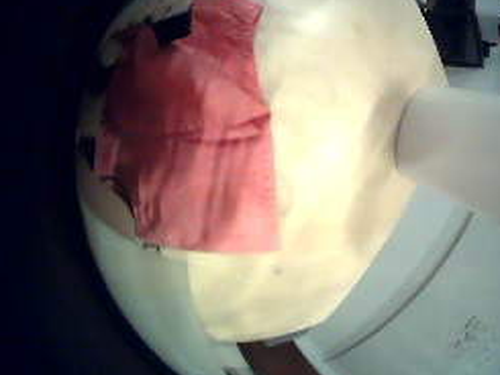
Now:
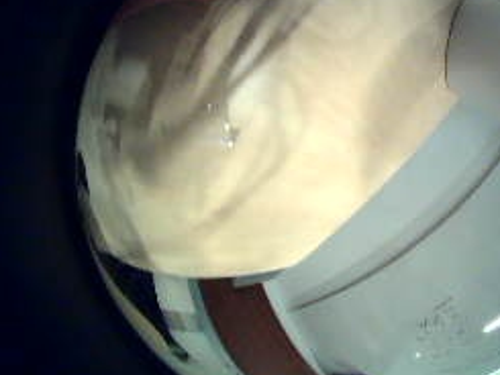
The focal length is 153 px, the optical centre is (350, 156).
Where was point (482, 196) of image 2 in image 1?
[480, 218]
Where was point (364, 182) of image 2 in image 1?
[361, 255]
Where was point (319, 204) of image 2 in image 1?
[331, 279]
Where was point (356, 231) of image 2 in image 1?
[374, 278]
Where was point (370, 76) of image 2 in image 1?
[341, 215]
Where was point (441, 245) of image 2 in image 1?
[455, 272]
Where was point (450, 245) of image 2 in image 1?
[462, 270]
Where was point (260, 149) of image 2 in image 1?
[290, 269]
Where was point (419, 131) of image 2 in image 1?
[393, 209]
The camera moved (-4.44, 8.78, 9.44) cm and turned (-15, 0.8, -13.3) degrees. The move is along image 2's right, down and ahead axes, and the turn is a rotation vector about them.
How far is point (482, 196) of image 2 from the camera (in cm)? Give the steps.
In image 1: (480, 218)
Lens distortion: too large to triangulate
Estimated depth ≈ 49.3 cm
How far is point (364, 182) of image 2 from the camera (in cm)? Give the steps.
In image 1: (361, 255)
Lens distortion: too large to triangulate
Estimated depth ≈ 24.0 cm
